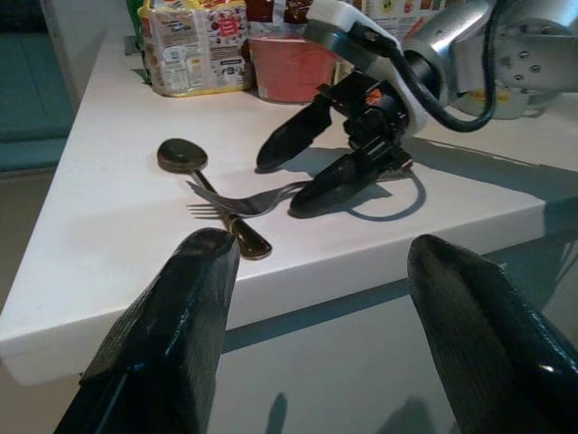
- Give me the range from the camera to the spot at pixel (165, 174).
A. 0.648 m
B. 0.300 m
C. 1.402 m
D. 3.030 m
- B.
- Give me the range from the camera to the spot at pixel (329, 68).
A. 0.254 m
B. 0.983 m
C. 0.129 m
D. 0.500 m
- D.
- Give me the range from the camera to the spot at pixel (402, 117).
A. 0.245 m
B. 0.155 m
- A.
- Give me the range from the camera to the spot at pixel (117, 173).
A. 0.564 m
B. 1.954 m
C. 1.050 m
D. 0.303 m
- D.
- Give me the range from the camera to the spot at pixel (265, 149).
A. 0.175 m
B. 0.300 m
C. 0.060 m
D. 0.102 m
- B.
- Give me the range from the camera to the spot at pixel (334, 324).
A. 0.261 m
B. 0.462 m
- A.
